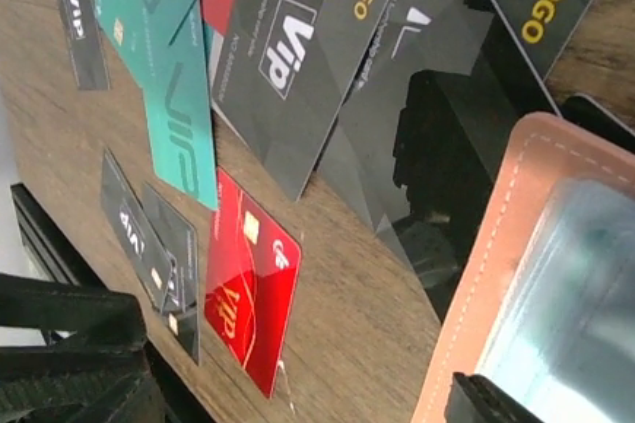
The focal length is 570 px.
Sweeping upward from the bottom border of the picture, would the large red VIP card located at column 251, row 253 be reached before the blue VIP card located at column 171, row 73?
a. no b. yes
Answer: b. yes
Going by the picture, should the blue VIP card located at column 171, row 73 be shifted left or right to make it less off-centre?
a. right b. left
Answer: a. right
